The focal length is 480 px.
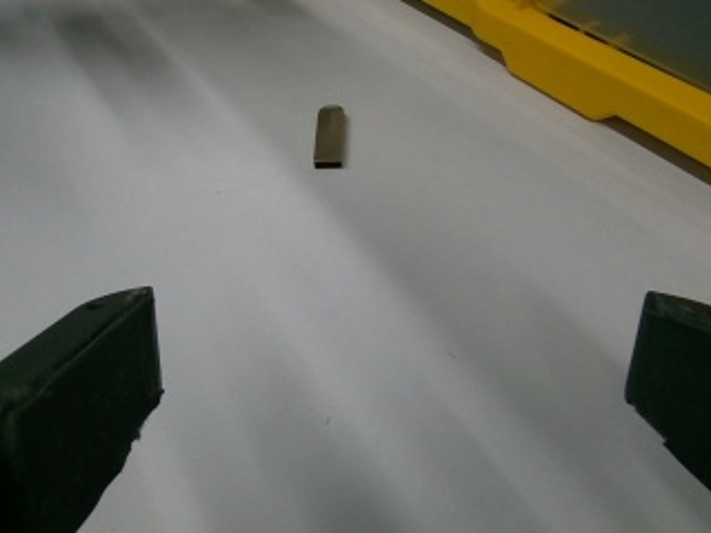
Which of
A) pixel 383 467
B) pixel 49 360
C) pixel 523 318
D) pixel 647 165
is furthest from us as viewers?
pixel 647 165

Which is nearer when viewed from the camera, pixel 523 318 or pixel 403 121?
pixel 523 318

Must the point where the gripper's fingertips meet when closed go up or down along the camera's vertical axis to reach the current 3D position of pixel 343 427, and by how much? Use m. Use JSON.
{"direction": "down", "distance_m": 0.041}

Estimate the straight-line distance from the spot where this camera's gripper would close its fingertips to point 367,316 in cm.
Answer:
5.2

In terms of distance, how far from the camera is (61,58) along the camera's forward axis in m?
0.27

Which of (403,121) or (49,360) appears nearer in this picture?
(49,360)

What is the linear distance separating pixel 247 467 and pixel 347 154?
13.2 centimetres

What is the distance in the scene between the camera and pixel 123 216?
7.78 inches

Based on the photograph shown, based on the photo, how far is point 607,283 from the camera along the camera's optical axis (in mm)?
165

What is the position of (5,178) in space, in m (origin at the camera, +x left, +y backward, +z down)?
(0.161, -0.217, -0.040)

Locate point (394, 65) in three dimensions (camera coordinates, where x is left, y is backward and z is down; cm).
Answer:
(-2.0, -24.6, -10.2)

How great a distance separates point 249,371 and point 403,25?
0.21 meters

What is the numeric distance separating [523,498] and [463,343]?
47 millimetres

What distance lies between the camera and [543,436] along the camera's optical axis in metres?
0.14

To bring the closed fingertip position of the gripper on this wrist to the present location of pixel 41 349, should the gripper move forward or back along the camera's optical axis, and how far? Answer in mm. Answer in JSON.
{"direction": "back", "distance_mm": 47}

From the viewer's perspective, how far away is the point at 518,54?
8.89 inches

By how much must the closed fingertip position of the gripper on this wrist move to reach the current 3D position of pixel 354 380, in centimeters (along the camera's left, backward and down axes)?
(0.6, -3.8, 2.9)

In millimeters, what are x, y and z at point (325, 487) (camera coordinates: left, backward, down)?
(8, -133, 61)

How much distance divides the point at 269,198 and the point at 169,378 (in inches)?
3.20

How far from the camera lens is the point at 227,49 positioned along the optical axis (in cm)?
26.6

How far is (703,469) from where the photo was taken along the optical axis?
0.07 m

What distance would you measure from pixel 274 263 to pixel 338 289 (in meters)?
0.03

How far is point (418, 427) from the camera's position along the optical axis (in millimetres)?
141

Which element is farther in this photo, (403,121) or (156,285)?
(403,121)

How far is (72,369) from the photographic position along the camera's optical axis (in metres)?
0.06

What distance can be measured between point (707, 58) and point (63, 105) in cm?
29.0

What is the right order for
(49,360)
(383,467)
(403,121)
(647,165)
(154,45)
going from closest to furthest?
(49,360), (383,467), (647,165), (403,121), (154,45)
